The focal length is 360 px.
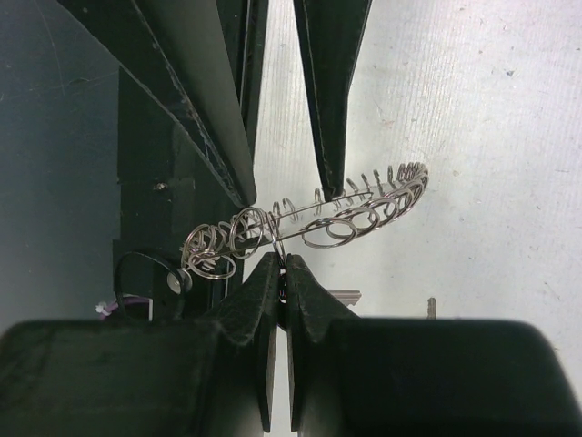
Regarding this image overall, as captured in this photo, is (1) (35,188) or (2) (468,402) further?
(1) (35,188)

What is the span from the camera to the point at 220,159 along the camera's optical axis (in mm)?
102

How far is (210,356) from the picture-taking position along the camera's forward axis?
0.04m

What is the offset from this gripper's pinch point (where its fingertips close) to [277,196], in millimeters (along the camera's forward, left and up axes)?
(217, 9, 40)

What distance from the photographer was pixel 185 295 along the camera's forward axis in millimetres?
395

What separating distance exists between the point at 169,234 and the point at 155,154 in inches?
3.51

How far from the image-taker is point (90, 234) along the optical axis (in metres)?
0.43

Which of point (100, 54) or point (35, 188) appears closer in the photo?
point (100, 54)

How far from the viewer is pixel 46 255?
17.57 inches

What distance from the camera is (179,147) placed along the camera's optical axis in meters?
0.38

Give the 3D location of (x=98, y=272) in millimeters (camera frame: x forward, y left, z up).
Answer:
(433, 232, -67)

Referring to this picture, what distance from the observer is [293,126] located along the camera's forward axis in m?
0.35

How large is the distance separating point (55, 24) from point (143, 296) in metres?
0.32

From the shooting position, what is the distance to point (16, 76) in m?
0.41

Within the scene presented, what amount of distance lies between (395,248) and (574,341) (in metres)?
0.18

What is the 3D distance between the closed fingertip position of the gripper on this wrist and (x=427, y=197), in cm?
23.2

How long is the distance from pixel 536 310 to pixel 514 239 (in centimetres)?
7.1

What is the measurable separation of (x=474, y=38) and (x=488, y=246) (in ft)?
0.61

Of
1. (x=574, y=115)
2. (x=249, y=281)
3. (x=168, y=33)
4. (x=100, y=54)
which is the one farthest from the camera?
(x=100, y=54)

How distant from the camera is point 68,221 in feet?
1.41

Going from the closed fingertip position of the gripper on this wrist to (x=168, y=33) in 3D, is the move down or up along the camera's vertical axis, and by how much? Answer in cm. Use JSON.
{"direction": "up", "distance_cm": 5.8}

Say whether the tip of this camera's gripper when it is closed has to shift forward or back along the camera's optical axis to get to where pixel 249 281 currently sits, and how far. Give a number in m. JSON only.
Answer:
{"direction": "back", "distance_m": 0.040}

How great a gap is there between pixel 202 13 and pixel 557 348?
16.00 inches

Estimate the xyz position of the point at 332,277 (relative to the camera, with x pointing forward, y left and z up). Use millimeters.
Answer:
(368, -44, -61)

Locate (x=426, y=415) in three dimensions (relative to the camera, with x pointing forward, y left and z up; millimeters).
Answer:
(29, -11, -16)

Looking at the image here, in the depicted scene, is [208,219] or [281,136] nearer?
[281,136]

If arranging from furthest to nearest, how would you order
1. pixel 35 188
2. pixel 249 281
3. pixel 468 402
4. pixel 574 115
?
pixel 35 188, pixel 574 115, pixel 249 281, pixel 468 402
